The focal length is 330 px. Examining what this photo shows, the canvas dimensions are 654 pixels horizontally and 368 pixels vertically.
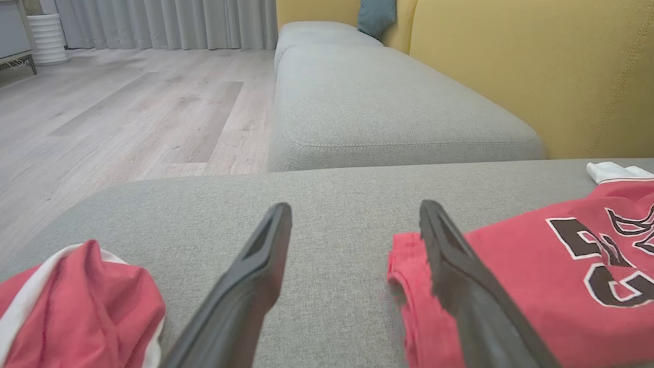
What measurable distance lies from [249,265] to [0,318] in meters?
0.186

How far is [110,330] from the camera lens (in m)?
0.184

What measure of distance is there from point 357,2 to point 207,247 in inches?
105.70

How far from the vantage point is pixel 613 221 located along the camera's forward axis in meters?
0.281

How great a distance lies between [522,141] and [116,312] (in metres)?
0.700

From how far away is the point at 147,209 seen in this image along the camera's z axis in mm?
354

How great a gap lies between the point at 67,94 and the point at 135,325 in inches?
93.24

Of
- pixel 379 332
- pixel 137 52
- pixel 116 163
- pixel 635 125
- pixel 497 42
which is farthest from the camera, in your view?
pixel 137 52

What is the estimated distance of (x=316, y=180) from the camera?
15.91 inches

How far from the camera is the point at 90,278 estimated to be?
0.196 meters

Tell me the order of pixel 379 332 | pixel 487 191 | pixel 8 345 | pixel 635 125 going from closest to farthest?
pixel 8 345 < pixel 379 332 < pixel 487 191 < pixel 635 125

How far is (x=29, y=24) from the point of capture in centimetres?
233.3

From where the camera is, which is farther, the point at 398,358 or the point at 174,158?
the point at 174,158

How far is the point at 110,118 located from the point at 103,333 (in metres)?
1.795

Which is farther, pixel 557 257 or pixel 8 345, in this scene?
pixel 557 257

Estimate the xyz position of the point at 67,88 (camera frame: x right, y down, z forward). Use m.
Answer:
(-1.600, -0.589, 2.100)

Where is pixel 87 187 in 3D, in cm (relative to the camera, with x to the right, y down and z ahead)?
(-76.1, 1.2, 109.2)

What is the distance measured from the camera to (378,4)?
1711 mm

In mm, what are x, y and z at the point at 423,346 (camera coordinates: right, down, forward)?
(52, 87, 171)

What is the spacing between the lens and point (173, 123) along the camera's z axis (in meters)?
1.594

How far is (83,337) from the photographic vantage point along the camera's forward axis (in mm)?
172

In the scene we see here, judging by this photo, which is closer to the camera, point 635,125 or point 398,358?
point 398,358

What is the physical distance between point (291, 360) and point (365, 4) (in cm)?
201.5
